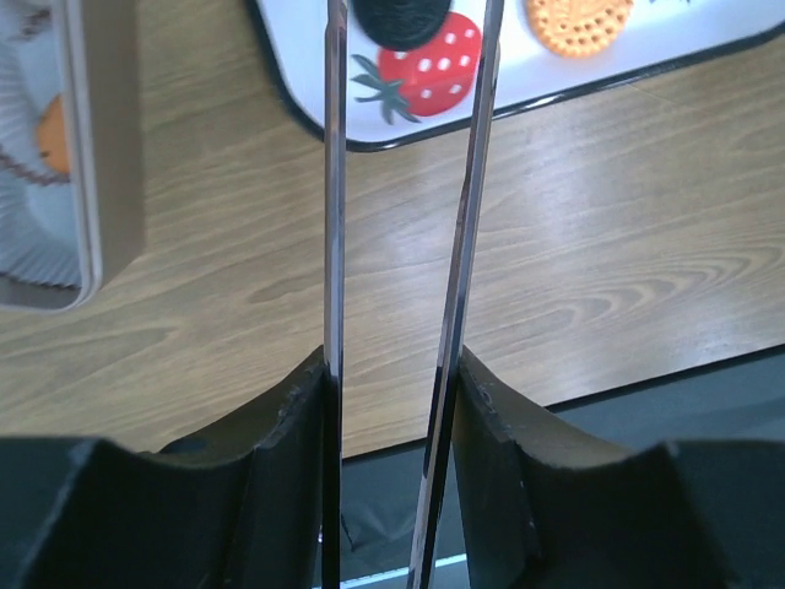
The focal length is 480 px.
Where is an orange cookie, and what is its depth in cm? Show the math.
Pixel: (573, 27)
Edges: (531, 28), (622, 28)
Apparent span = 622 - 531 = 91 px
Physical span ≈ 4.2 cm
Depth = focal length × physical span / apparent span = 480 × 4.2 / 91 = 22.2 cm
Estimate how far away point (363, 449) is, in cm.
33.7
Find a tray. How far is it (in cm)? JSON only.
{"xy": [666, 36], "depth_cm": 23.1}
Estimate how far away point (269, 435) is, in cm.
8.1
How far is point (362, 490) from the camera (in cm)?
35.1
